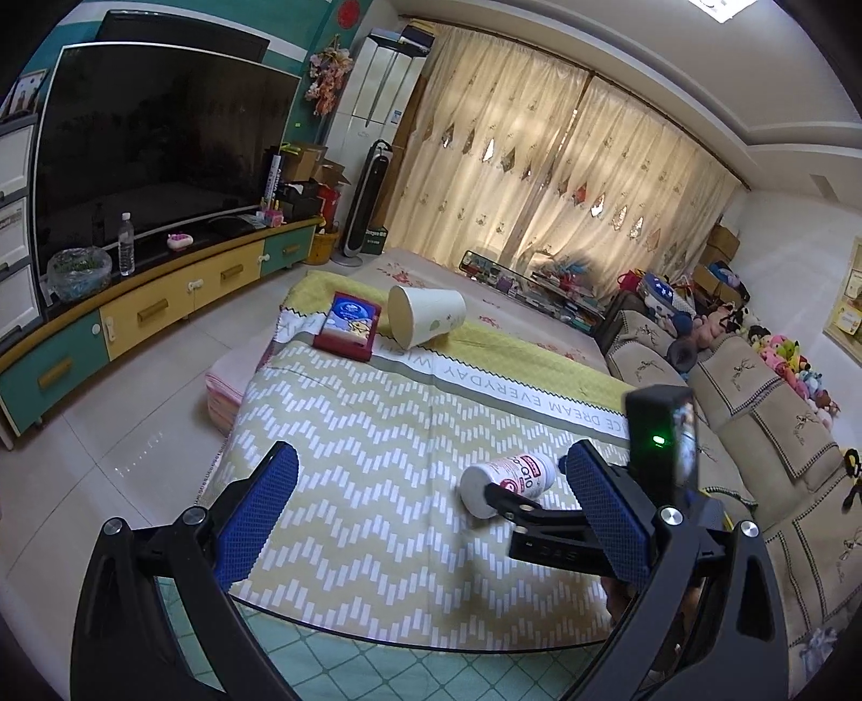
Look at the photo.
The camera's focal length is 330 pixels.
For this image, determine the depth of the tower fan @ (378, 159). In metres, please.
Approx. 2.008 metres
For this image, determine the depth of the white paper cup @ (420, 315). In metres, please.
Approx. 0.361 metres
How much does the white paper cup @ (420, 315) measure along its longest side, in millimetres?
Approx. 93 millimetres
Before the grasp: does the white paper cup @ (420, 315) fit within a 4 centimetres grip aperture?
No
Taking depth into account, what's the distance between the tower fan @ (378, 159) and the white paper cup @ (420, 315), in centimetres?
Approx. 214.6 centimetres
